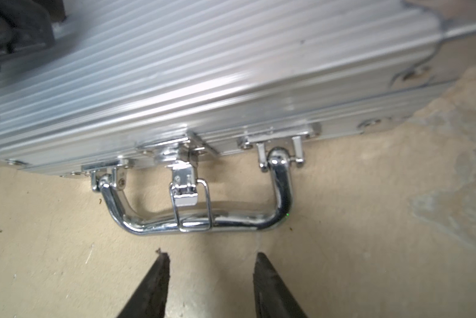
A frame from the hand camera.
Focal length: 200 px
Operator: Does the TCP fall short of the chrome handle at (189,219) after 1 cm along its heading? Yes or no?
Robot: yes
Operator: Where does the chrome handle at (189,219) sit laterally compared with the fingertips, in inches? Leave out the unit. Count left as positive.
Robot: 0.5
